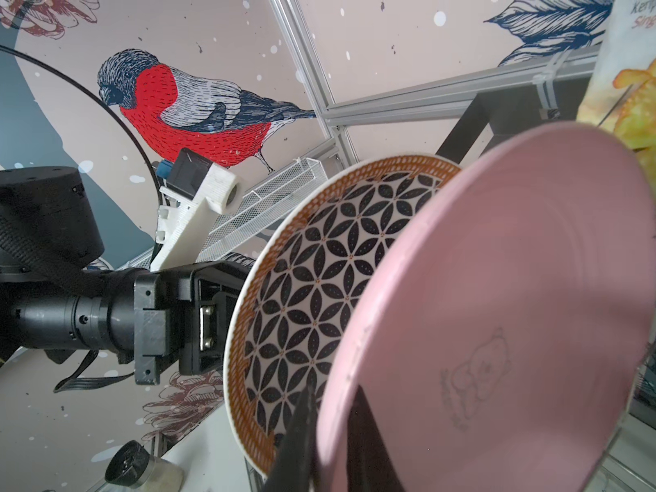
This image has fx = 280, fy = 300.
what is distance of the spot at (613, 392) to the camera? 158 millimeters
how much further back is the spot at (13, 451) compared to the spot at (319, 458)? 506 millimeters
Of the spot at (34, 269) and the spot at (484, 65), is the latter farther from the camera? Yes
